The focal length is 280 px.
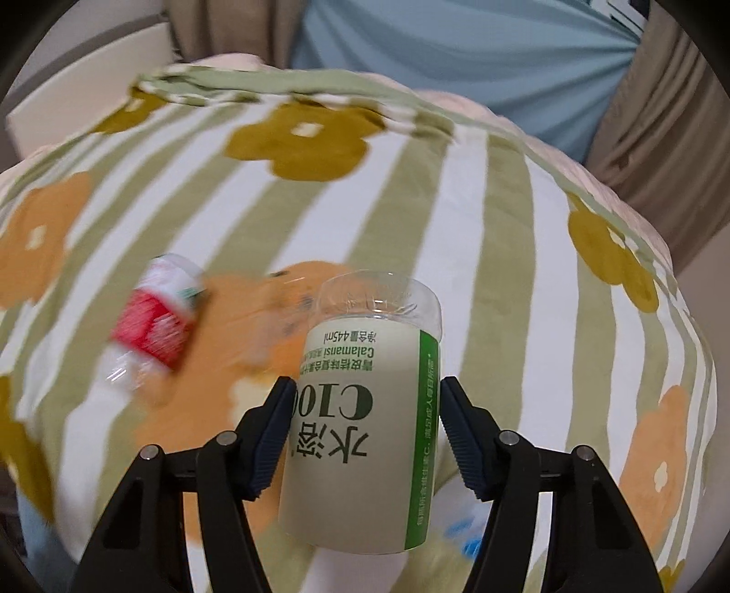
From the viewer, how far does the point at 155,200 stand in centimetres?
29.4

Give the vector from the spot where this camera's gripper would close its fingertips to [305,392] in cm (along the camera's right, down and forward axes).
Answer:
(-2.5, -0.5, -2.7)

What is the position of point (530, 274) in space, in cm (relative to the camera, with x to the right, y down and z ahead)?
(19.7, -4.1, 29.6)

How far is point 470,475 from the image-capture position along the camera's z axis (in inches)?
2.89

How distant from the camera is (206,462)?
0.202 ft

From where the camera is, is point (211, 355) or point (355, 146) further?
point (355, 146)

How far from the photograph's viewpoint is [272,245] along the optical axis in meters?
0.285

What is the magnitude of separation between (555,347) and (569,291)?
83mm

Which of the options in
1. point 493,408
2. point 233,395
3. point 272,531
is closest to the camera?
point 272,531

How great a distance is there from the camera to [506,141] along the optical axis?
405 millimetres

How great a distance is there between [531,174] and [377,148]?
258mm

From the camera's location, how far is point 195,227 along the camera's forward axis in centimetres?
28.2

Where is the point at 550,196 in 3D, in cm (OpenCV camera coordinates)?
(29.0, -17.8, 35.0)

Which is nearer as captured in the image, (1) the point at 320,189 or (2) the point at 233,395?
(2) the point at 233,395

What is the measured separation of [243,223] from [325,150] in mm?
174

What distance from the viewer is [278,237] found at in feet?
0.958

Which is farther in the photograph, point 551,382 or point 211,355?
point 551,382

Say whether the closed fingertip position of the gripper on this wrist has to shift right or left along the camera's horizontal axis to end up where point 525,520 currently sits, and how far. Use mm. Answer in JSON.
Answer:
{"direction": "right", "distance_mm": 38}

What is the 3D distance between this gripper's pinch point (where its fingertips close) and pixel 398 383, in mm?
34

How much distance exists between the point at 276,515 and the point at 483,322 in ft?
0.855

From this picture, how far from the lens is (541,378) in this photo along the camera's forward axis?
0.248 metres

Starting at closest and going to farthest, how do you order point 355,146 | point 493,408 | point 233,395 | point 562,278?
point 233,395, point 493,408, point 562,278, point 355,146

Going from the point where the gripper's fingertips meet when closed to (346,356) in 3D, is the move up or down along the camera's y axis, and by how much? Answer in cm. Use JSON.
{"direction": "up", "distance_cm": 1.9}

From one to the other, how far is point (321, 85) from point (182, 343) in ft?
1.716

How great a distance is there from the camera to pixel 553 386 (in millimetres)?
244

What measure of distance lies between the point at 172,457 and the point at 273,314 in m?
0.139

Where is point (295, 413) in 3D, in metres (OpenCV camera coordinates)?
(-0.028, 0.040, 0.101)
